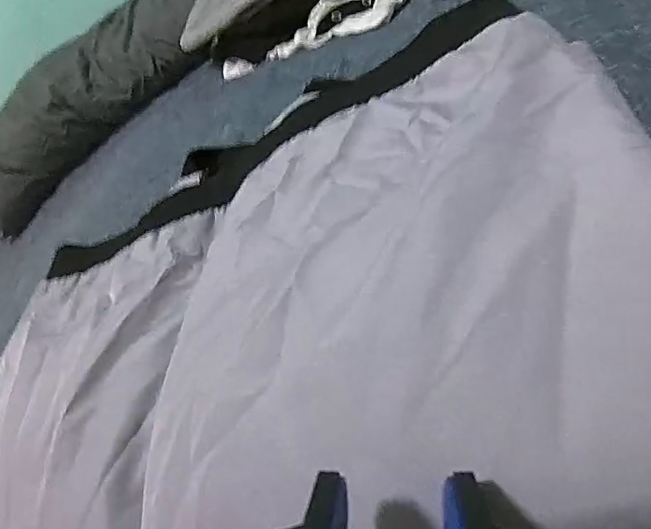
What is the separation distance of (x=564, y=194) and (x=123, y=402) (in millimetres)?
227

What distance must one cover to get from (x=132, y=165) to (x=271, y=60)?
0.233 meters

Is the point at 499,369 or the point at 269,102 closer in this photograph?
the point at 499,369

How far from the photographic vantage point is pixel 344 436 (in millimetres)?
151

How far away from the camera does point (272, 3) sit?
628mm

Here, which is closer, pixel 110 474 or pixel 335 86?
pixel 110 474

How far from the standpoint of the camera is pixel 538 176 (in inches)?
6.77

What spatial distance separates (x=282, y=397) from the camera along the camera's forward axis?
178 mm

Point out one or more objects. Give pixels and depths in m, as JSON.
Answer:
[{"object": "shorts", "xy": [396, 295], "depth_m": 0.176}]

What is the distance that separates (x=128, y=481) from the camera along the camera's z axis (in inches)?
8.74

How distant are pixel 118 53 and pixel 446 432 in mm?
970

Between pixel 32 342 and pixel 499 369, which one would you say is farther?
pixel 32 342

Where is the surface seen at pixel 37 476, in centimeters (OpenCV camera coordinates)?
(-16.6, 11.0, 25.3)

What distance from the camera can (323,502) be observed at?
10.1 cm

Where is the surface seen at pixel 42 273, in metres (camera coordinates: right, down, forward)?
(-0.387, -0.001, 0.662)

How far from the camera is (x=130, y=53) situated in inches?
34.50

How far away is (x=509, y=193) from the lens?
0.175 metres

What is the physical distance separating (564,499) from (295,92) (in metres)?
0.478
